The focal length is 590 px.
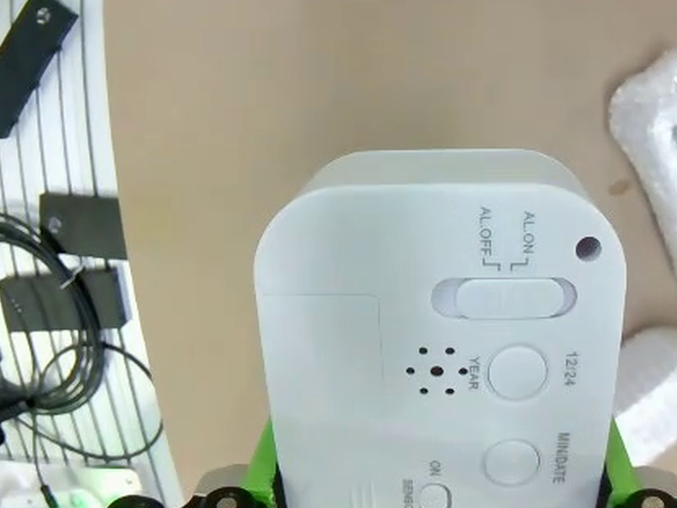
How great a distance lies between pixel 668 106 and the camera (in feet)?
1.048

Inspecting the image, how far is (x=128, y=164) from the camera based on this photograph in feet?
1.326

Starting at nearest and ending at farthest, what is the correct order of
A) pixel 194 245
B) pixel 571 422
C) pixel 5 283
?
pixel 571 422, pixel 194 245, pixel 5 283

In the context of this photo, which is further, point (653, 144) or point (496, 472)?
point (653, 144)

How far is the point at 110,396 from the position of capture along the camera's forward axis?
0.611 metres

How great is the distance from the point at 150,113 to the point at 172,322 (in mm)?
152

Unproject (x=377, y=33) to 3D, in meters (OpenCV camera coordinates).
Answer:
(0.024, -0.145, 0.372)

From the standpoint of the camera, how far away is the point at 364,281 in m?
0.096

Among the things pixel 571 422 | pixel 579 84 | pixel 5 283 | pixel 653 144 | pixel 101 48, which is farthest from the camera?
pixel 5 283

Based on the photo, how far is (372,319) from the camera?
0.097 m

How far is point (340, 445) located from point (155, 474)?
1.988ft

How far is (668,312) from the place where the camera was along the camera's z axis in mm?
400

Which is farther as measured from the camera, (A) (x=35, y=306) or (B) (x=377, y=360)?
(A) (x=35, y=306)

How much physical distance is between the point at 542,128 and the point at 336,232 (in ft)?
1.067

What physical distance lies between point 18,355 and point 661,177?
2.146 feet

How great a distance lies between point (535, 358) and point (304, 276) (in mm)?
41

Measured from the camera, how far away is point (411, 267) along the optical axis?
94 millimetres

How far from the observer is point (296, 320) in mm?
100

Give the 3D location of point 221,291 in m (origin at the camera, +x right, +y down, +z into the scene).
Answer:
(-0.085, 0.027, 0.420)

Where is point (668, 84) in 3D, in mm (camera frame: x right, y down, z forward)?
(204, -108, 321)

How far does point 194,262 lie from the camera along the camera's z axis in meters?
0.417

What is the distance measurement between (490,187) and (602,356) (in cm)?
3.6

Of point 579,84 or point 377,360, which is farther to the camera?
point 579,84
